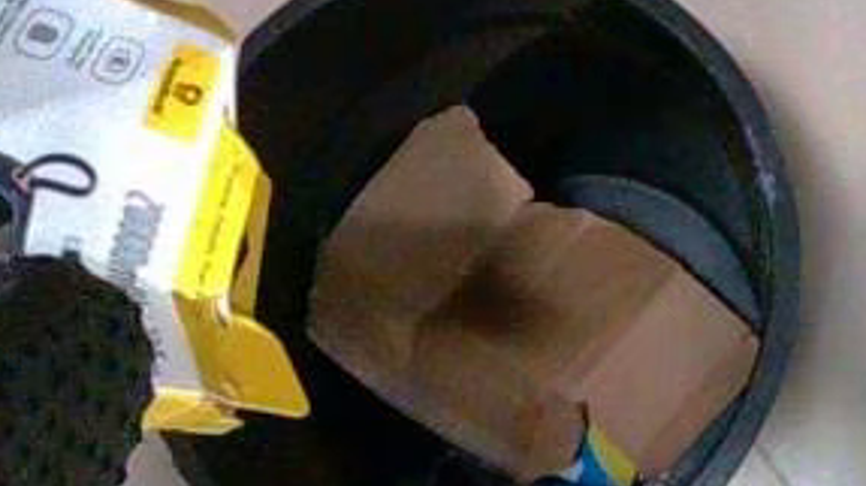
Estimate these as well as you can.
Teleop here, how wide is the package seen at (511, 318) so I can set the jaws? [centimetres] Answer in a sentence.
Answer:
The package seen at (511, 318) is approximately 13.4 cm in width.
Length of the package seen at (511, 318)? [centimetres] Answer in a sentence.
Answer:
Taking its longest dimension, the package seen at (511, 318) measures about 20.4 cm.
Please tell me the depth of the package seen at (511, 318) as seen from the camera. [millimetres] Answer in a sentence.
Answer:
From the viewpoint of this photo, the package seen at (511, 318) is 609 mm away.
